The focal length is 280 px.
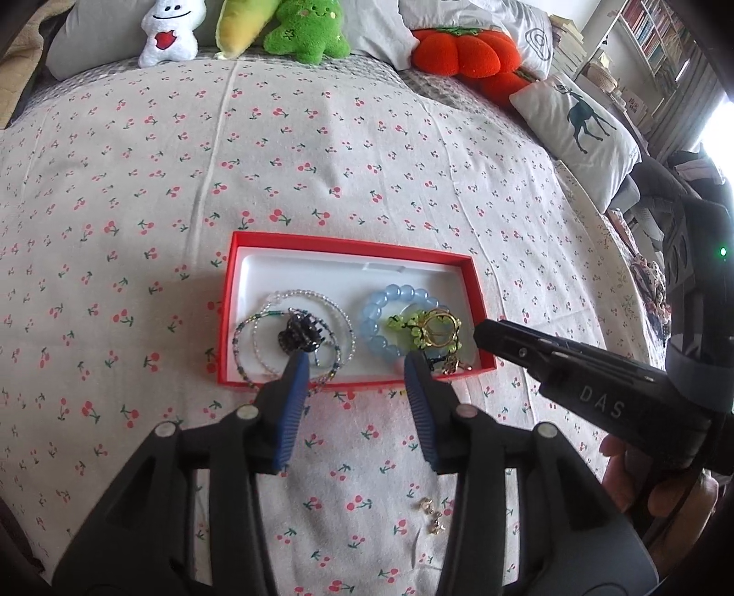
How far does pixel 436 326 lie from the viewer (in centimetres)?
19.1

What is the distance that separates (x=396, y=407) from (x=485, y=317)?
0.310 ft

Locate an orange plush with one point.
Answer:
[463, 51]

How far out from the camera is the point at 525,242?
344 millimetres

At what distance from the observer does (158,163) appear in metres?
0.216

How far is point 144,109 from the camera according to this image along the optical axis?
0.691 ft

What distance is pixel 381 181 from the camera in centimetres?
29.6

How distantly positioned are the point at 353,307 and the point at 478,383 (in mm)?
140

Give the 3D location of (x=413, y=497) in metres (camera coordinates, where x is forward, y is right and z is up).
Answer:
(0.167, 0.044, -0.157)

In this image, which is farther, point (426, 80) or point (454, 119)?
point (426, 80)

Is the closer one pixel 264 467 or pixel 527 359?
pixel 264 467

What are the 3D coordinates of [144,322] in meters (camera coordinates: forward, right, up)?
(0.160, -0.150, -0.024)

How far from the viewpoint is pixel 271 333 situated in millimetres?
162

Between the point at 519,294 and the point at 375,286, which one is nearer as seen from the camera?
the point at 375,286

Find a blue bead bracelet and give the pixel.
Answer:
[375, 311]

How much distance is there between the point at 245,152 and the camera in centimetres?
25.2

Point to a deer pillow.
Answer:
[582,123]

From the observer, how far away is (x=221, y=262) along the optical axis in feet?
0.666

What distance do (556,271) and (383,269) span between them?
0.311 m

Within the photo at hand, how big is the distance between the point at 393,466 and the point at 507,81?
2.850ft

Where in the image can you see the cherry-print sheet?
(320,161)
